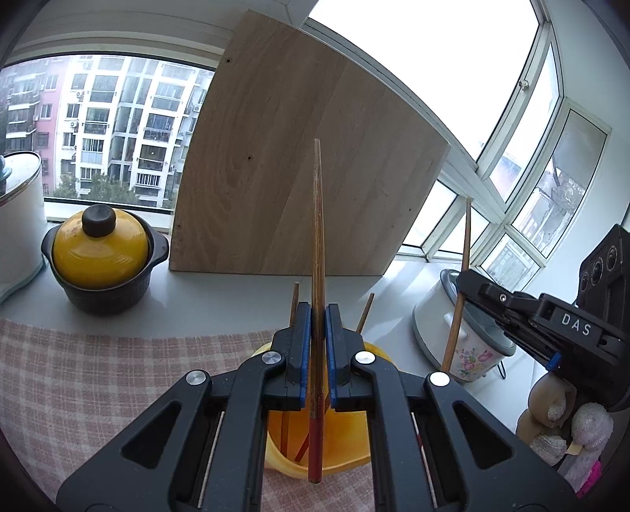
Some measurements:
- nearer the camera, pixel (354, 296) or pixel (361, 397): Pixel (361, 397)
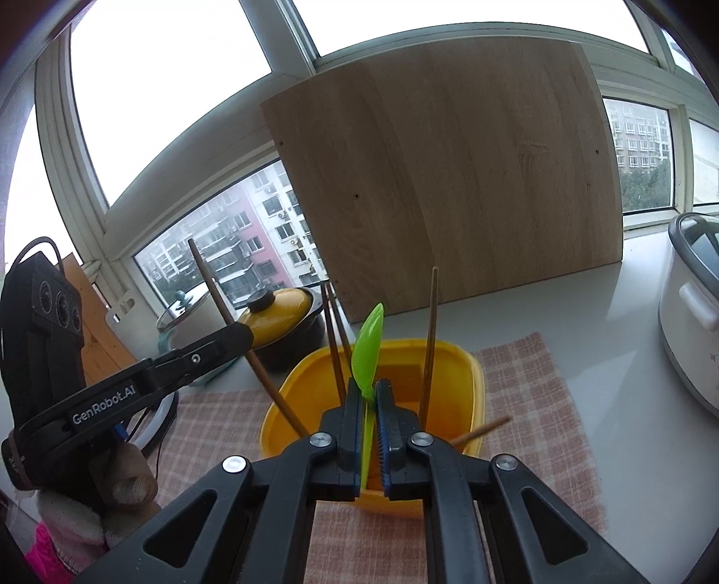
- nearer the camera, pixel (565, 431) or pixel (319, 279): Pixel (565, 431)
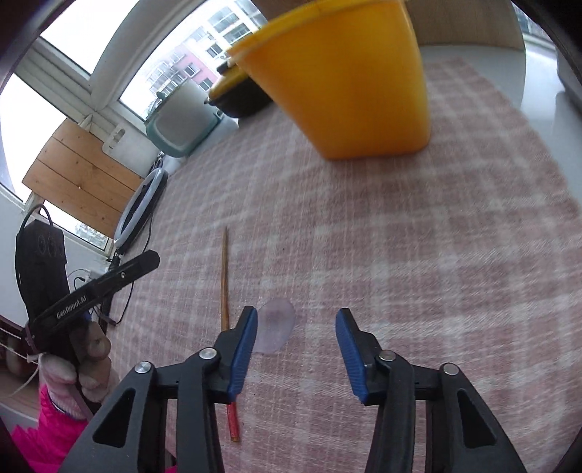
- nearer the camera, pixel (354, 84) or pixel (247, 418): Pixel (354, 84)
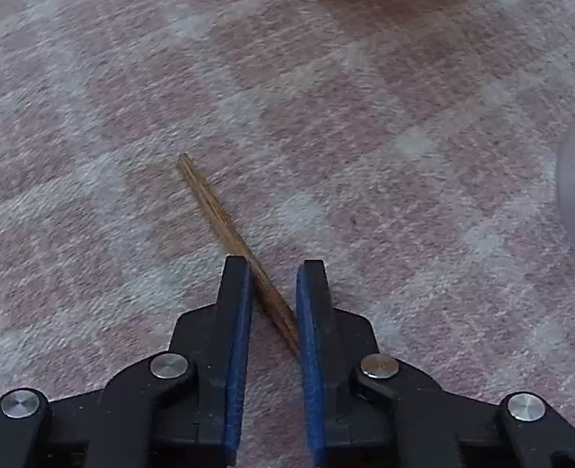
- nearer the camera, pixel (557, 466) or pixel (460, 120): Pixel (557, 466)
